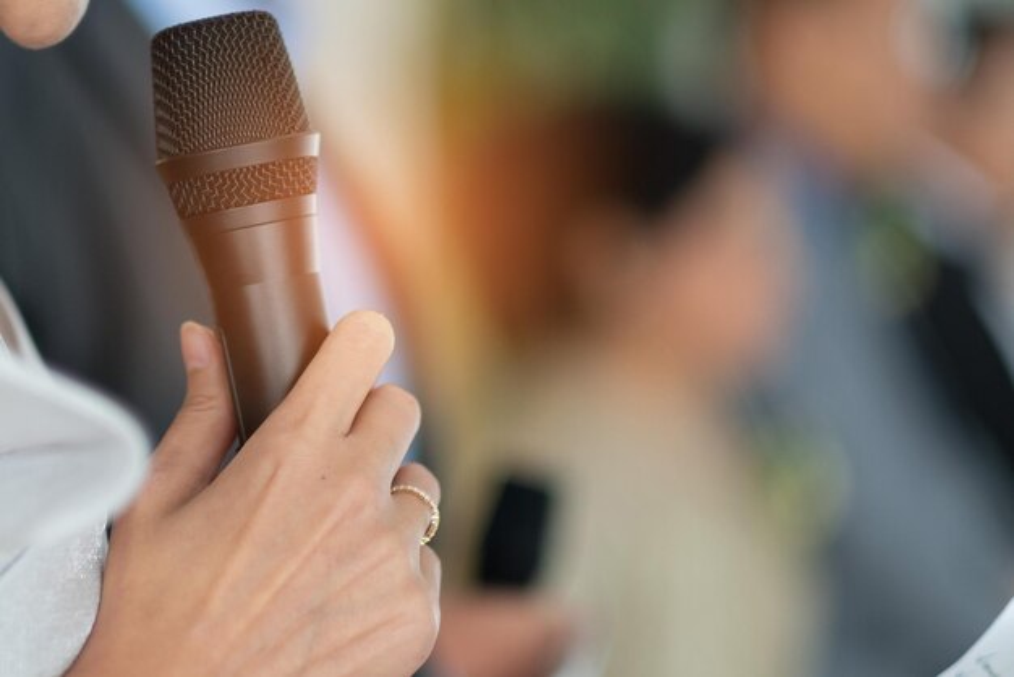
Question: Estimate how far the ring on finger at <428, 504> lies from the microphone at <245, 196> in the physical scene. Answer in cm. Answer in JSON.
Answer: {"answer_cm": 11.2}

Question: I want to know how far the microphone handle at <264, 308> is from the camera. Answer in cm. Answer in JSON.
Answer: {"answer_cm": 52.6}

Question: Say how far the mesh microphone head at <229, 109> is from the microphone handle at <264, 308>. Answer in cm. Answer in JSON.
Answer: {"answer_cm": 6.2}

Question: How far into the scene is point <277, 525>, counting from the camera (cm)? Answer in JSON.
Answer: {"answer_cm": 50.7}

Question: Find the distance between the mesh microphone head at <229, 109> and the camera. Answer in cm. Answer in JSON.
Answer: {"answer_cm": 52.7}

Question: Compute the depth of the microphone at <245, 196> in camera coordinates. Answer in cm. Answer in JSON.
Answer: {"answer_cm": 52.1}

